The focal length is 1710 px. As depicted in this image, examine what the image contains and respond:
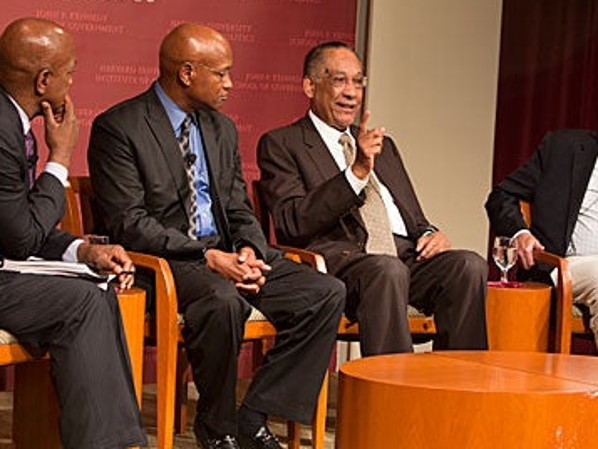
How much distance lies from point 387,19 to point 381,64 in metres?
0.19

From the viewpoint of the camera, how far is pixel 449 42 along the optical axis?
7.17 m

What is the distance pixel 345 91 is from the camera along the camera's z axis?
5.92m

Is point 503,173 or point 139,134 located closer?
point 139,134

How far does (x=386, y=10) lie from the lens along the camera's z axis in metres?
7.06

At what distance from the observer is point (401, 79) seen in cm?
712

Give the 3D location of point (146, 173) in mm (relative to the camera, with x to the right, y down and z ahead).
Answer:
(-471, -158, 5305)

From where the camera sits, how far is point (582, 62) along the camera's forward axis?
7.71 metres

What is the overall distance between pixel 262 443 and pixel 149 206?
809 millimetres

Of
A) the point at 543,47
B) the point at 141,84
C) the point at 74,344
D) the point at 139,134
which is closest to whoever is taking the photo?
the point at 74,344

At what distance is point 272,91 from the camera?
6.85m

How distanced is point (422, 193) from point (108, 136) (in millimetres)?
2209

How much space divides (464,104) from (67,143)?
2719 mm

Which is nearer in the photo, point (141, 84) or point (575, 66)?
point (141, 84)

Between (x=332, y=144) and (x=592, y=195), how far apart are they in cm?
98

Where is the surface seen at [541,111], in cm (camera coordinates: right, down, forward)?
(109, -51, 768)

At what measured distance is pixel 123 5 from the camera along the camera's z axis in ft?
21.0

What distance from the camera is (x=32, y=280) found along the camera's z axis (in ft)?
15.0

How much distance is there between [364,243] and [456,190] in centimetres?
158

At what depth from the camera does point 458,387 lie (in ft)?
14.0

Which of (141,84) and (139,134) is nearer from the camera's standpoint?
(139,134)

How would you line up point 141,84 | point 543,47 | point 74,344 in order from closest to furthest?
point 74,344 < point 141,84 < point 543,47

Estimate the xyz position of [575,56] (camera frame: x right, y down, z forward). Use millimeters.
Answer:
(1243, -757, 7691)
